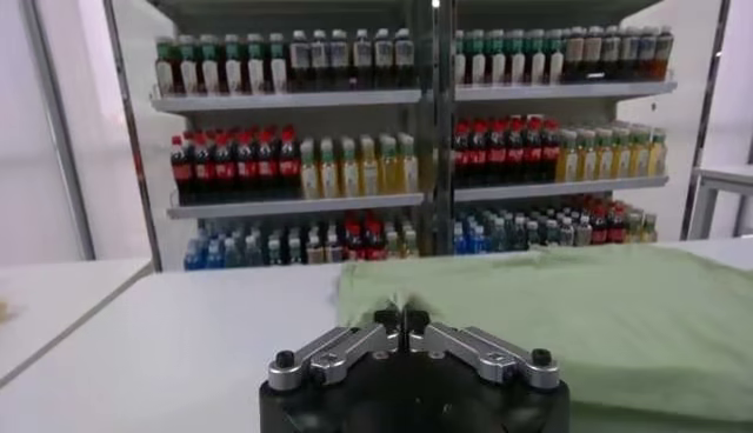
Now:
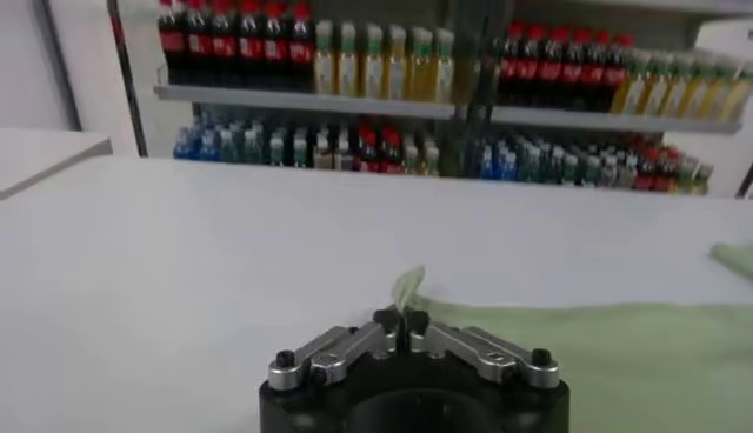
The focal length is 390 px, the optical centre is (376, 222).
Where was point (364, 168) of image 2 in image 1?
[352, 256]
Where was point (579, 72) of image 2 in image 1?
[521, 153]
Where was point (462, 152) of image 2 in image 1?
[437, 230]
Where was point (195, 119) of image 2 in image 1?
[201, 231]
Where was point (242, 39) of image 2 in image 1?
[240, 163]
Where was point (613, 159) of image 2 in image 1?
[568, 219]
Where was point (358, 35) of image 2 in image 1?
[334, 148]
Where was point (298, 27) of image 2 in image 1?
[285, 148]
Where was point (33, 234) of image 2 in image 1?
[125, 332]
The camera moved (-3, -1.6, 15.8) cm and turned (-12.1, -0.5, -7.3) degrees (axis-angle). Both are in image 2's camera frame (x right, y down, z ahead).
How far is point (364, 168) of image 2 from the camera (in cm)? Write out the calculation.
In image 1: (352, 256)
Lens distortion: small
With the camera's turn undone = (352, 256) rotated by (12.1, 0.5, 7.3) degrees = (356, 170)
Disparity in x = 356 - 364 = -8 px, too small to triangulate
Depth ≈ 126.4 cm
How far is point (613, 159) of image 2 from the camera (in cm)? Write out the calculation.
In image 1: (568, 219)
Lens distortion: small
With the camera's turn undone = (568, 219) rotated by (12.1, 0.5, 7.3) degrees = (580, 161)
Disparity in x = 580 - 613 = -33 px
Pixels from centre = 580 - 376 = 204 px
Depth = (focal length × move right - pixels from centre × move ahead) / disparity = (390 × (-3) - 204 × 15.8) / (-33) = (-1170 - 3223.2) / (-33) = -4393.2 / (-33) = 133.1 cm
